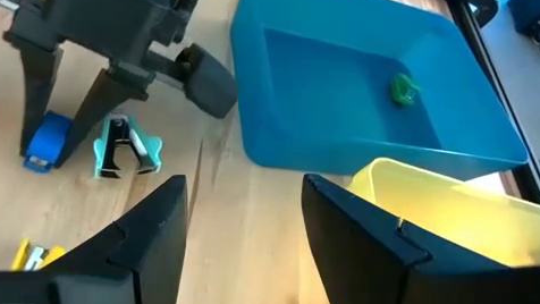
**Question:** In this wrist-cam shot, should you move up or down to point straight at the yellow bin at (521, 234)?
**Answer:** Move the hand down.

**Question:** In the left-right direction, how far is the yellow bin from the fingers?
**Answer:** 26.6 cm to the right.

**Question:** What is the distance between the camera and the yellow bin?
**Answer:** That's 33.4 cm.

